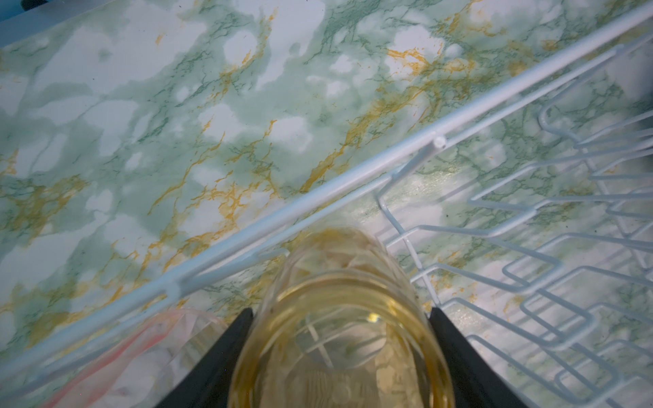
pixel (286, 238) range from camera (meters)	0.176
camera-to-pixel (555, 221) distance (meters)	0.186
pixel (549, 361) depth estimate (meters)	0.182
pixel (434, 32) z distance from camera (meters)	0.188
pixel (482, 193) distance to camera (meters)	0.185
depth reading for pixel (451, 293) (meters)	0.180
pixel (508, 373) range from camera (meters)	0.180
